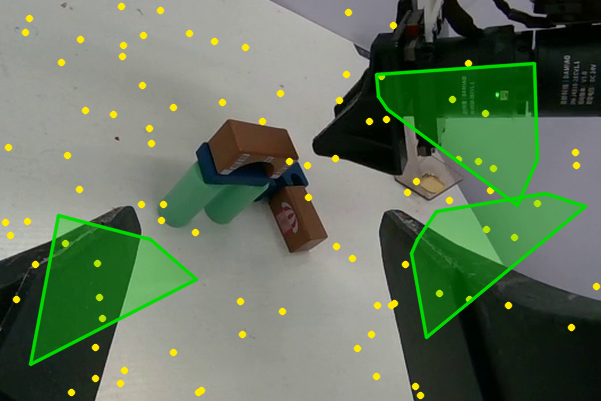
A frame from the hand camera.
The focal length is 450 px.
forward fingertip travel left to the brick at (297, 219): 0.15 meters
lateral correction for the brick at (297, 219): right
